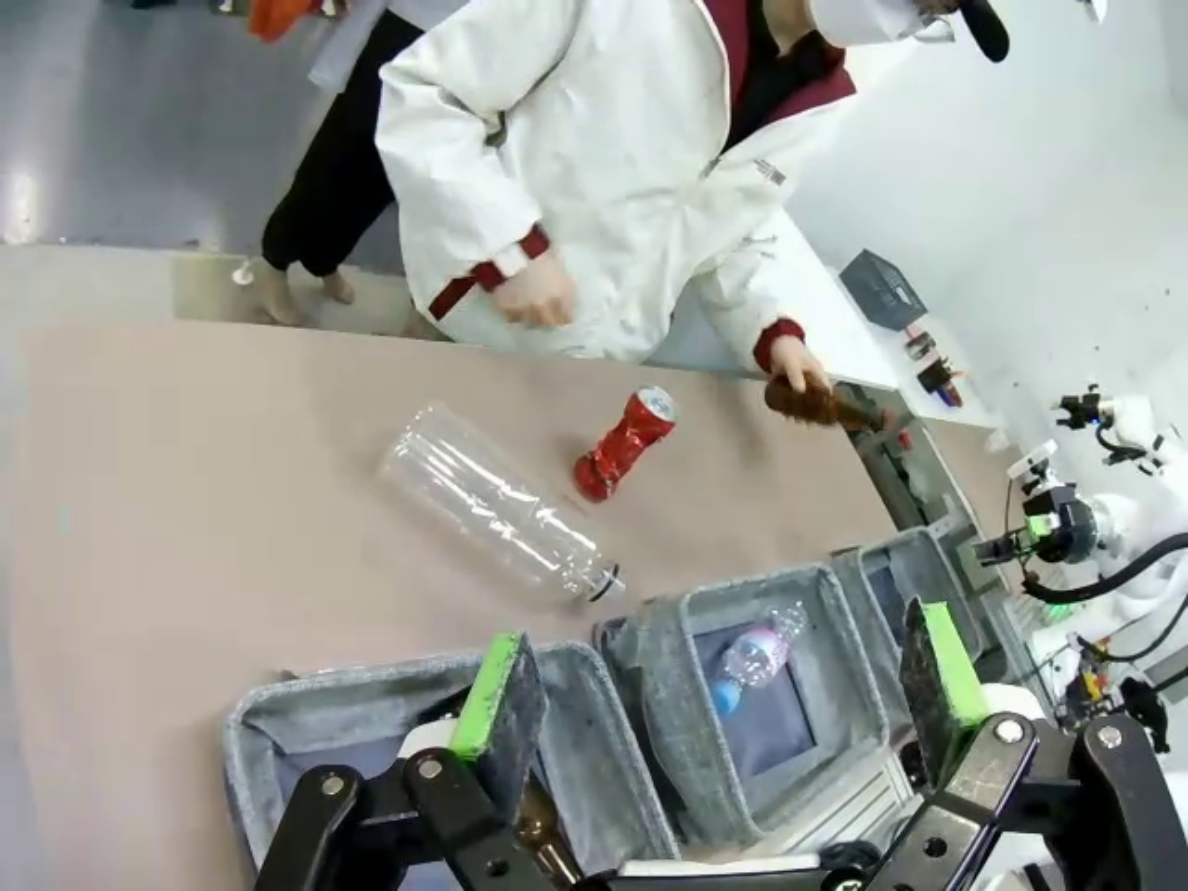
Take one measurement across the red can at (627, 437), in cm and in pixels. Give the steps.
Real size ≈ 13.0 cm
Edges: (580, 488), (667, 395)
Apparent size = √((667 − 580)² + (488 − 395)²) = 127 px
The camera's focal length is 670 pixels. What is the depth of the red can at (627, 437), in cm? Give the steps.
Depth = focal length × real size / apparent size = 670 × 13.0 / 127 = 68.6 cm
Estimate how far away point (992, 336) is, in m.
2.938
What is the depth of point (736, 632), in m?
0.693
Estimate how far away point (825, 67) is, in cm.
66.3
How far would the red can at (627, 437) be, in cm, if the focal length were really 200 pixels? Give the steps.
Depth = focal length × real size / apparent size = 200 × 13.0 / 127 = 20.5 cm
